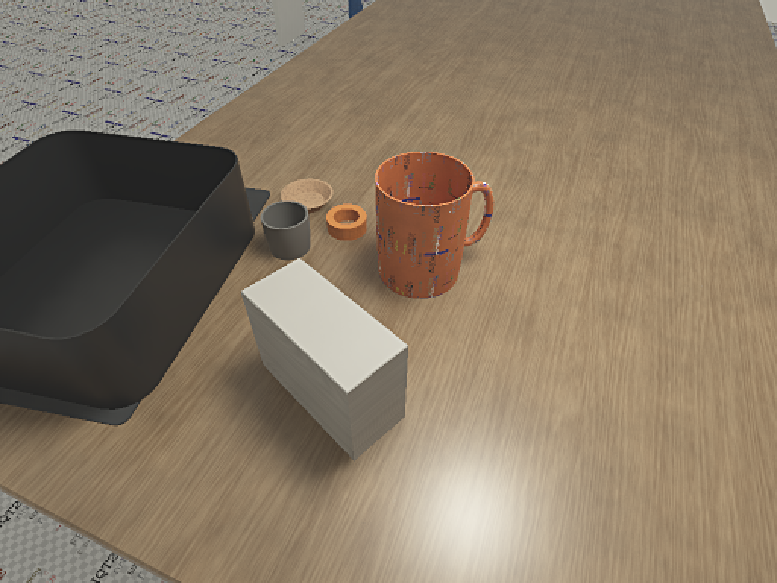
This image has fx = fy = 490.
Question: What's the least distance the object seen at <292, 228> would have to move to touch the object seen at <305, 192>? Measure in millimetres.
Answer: 29mm.

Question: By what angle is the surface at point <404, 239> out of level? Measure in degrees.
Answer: 90 deg.

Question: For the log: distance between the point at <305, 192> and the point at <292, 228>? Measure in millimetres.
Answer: 140mm.

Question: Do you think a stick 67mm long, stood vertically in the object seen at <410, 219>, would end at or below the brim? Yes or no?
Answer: Yes.

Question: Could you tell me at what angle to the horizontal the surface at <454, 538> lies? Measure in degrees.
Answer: 0 deg.

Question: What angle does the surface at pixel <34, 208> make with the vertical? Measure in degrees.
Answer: 0 deg.

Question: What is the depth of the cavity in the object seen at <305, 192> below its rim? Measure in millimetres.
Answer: 12mm.

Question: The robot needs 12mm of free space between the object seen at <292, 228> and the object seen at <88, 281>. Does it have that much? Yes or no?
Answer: Yes.

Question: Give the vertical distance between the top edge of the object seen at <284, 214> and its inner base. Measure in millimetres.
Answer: 39mm.

